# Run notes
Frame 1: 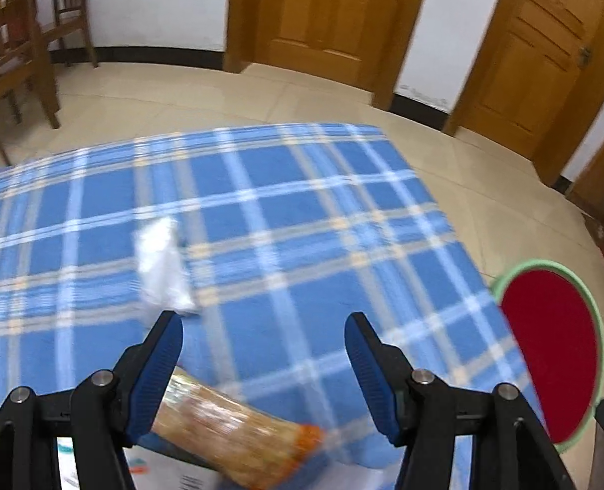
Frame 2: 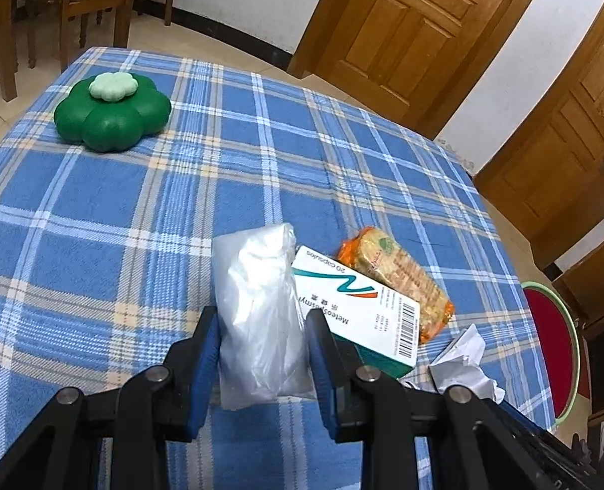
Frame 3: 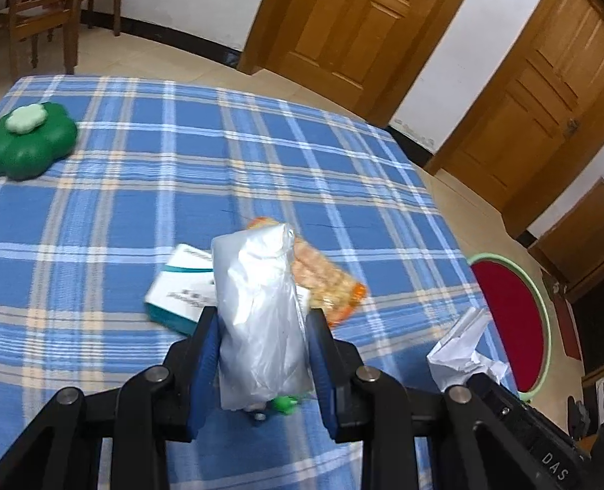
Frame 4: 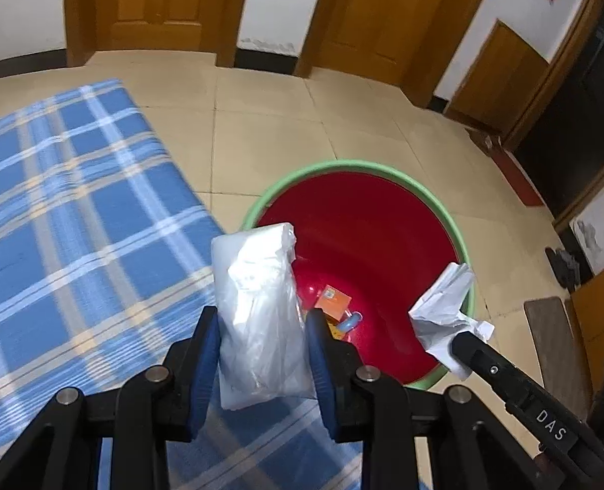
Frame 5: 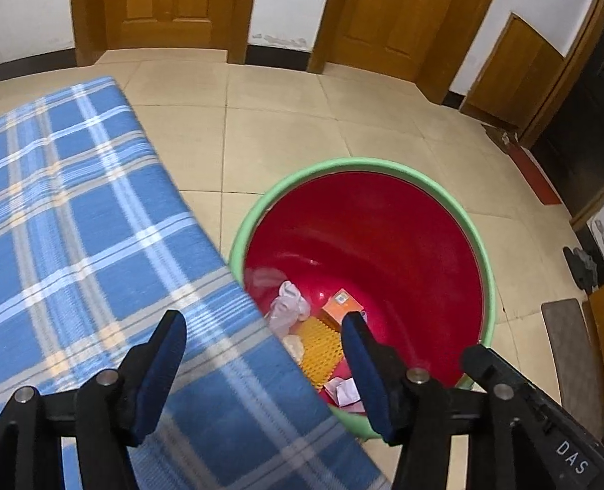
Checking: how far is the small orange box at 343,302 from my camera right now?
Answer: 432 mm.
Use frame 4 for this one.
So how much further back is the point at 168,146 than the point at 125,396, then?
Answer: 955 mm.
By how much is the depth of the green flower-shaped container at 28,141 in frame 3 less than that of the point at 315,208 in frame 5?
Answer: 164 mm.
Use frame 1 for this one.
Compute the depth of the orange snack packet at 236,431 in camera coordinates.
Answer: 134 mm.
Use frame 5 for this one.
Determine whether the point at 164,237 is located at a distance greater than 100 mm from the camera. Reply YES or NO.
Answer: YES.
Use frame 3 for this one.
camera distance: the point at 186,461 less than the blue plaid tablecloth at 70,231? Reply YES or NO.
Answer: YES.
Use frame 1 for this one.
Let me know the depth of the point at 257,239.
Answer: 231 mm.
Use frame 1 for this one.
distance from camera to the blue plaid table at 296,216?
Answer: 251 mm.
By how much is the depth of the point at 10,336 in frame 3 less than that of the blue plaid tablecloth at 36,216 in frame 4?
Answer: 52 mm.
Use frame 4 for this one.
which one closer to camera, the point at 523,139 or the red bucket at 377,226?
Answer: The red bucket at 377,226.
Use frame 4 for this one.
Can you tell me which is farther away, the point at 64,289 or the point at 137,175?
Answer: The point at 137,175.
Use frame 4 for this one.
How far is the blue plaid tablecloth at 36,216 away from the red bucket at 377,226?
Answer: 368 mm.
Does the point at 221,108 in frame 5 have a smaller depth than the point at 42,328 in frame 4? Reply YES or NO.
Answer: NO.
